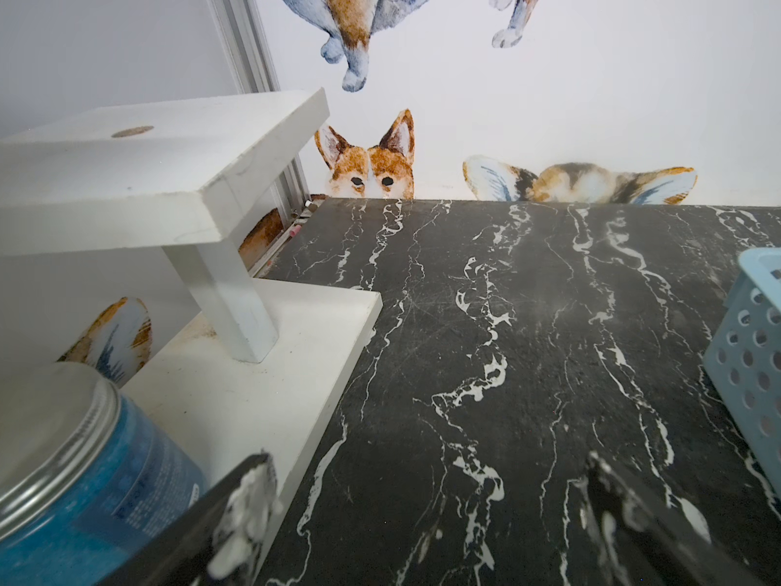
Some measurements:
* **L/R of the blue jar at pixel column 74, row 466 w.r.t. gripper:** left
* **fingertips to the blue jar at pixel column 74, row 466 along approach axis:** 0.8 cm
